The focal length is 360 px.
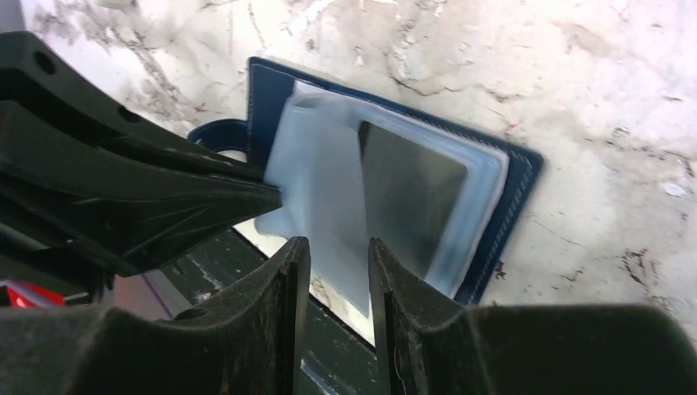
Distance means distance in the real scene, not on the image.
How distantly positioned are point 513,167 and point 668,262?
0.187 feet

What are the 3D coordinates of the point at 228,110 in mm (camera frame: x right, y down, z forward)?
(-80, -58, 234)

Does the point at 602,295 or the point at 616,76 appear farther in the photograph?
the point at 602,295

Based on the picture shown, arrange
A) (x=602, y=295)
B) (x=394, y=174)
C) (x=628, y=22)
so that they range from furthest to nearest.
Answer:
(x=394, y=174)
(x=602, y=295)
(x=628, y=22)

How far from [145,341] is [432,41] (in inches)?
5.52

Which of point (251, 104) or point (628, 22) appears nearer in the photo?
point (628, 22)

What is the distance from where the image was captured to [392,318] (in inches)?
2.88

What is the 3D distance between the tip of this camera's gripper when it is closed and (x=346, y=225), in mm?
39

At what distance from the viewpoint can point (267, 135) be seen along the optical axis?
8.27 inches

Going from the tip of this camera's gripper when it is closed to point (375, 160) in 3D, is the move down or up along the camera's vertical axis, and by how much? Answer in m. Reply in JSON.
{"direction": "up", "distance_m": 0.037}

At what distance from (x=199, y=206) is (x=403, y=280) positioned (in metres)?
0.11

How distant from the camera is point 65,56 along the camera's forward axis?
0.38 metres

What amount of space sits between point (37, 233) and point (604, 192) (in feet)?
0.64

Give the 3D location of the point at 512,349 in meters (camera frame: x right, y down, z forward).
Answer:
(0.014, 0.013, 0.031)

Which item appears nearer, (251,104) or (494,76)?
(494,76)

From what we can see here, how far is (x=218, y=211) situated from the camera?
0.580 ft

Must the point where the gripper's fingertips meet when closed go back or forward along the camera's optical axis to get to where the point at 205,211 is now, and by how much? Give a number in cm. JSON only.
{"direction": "forward", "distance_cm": 2.4}

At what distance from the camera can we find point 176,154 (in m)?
0.16

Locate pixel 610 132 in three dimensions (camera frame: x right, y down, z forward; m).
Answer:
(0.085, -0.022, 0.115)

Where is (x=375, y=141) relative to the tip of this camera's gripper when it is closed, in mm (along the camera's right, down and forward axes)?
(17, -45, 16)

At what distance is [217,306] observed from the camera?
0.08 metres

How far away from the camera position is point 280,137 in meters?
0.18

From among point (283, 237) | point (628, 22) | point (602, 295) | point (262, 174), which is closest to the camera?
point (628, 22)

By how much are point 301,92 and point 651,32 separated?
139 millimetres

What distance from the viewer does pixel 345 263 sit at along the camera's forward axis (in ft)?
0.64

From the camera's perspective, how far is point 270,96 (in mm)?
201

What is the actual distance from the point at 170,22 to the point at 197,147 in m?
0.13
